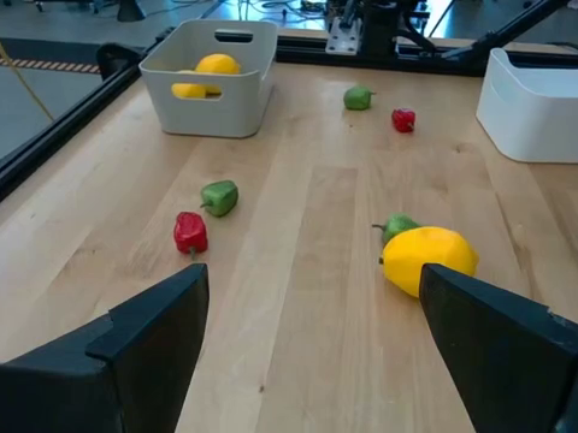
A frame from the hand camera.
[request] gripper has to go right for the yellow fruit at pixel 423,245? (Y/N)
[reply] Y
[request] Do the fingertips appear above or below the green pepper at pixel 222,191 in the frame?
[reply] In the frame, the fingertips are below the green pepper at pixel 222,191.
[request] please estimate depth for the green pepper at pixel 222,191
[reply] The depth is 36.4 cm.
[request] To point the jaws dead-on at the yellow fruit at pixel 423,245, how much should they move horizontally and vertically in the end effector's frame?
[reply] To center the yellow fruit at pixel 423,245 on the tool axis, the gripper moves 9.3 cm right and 5.9 cm down.
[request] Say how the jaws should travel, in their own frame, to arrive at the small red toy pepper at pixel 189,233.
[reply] Move the gripper 8.6 cm left, 6.6 cm down and 20.6 cm forward.
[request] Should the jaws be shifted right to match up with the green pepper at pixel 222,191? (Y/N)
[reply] N
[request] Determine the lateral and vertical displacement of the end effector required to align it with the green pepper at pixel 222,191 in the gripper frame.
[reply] The alignment correction needed for the green pepper at pixel 222,191 in the gripper frame is 6.5 cm left and 4.3 cm down.
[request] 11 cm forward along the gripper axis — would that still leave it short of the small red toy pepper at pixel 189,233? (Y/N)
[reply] Y
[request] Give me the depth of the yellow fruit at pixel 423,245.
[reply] That's 28.4 cm.
